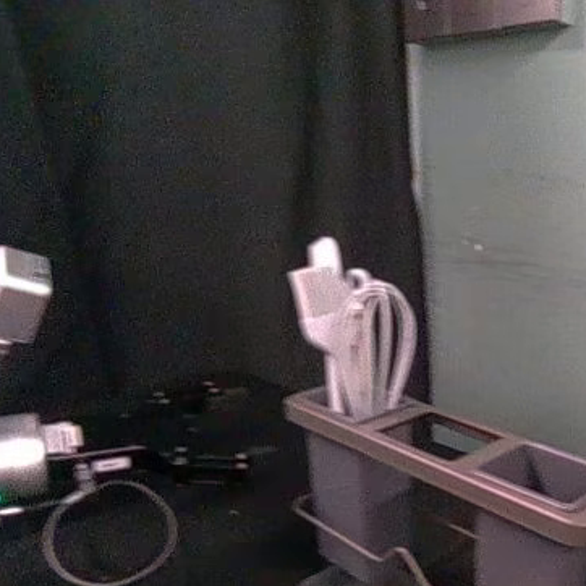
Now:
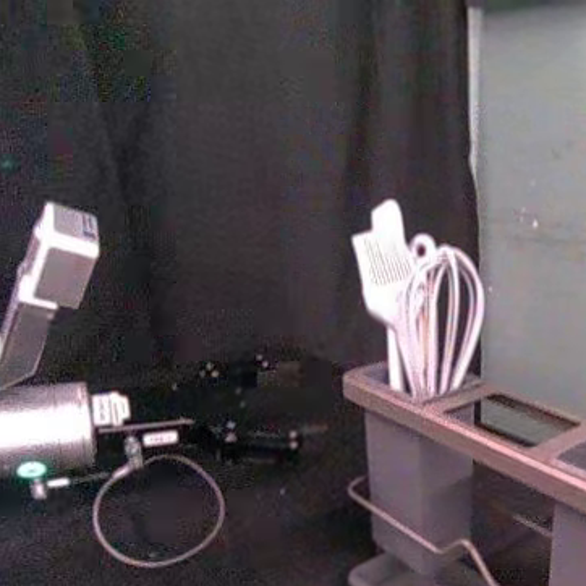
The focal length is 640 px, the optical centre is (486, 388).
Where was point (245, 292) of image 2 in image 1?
[194, 317]
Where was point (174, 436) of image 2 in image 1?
[125, 462]
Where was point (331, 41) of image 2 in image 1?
[274, 75]
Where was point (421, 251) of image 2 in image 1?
[356, 283]
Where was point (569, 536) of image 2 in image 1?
[491, 539]
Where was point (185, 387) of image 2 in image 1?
[135, 414]
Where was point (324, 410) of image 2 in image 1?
[273, 432]
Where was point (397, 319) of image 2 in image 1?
[334, 347]
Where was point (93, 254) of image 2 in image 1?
[43, 292]
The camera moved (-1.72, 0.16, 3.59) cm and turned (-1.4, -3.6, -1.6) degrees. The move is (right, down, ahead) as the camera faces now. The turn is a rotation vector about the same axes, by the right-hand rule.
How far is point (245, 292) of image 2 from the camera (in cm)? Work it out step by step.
Same point in image 1: (194, 317)
Lens distortion: small
Corrected for the turn = (194, 317) rotated by (1.4, 3.6, 1.6) degrees = (243, 296)
Parallax in y = 296 − 292 = 4 px, too small to triangulate
Depth ≈ 89.8 cm
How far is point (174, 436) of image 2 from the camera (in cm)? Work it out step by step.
Same point in image 1: (125, 462)
Lens distortion: small
Corrected for the turn = (125, 462) rotated by (1.4, 3.6, 1.6) degrees = (175, 435)
Parallax in x = 175 − 174 = 1 px, too small to triangulate
Depth ≈ 43.0 cm
